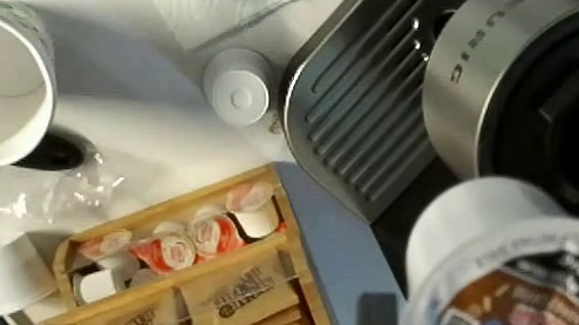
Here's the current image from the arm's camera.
> Sweeping across the image from its left edge, which of the coffee maker at (515, 58) or the small whitish cup at (239, 88) would the gripper draw level with first? Format: JSON
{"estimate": "the small whitish cup"}
> Listing them left to right as the camera sees them, which should I name first, the small whitish cup at (239, 88) or the coffee maker at (515, 58)? Format: JSON
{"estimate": "the small whitish cup"}
> If a torch held at the camera lights two identical objects, which ends up lit more weakly, the small whitish cup at (239, 88) or the coffee maker at (515, 58)? Format: JSON
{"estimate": "the small whitish cup"}
